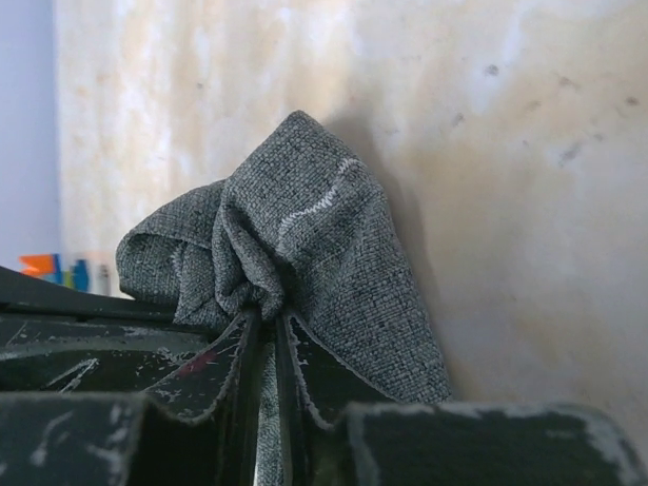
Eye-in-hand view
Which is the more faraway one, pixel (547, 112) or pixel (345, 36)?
pixel (345, 36)
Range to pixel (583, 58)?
about 85 millimeters
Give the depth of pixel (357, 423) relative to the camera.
about 39 millimeters
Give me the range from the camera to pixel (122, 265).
about 140 millimeters
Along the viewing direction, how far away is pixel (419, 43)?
about 113 millimeters
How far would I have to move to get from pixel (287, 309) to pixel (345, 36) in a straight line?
about 80 millimeters
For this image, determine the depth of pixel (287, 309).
about 130 millimeters
